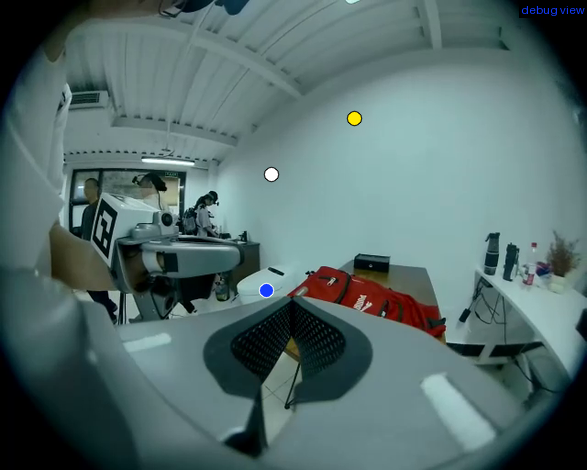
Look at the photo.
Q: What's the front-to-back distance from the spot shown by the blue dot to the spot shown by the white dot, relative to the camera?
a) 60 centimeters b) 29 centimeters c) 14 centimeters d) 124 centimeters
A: a
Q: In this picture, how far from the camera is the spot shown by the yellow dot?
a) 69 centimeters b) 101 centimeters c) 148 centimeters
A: b
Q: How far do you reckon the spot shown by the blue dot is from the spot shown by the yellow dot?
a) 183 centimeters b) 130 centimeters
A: a
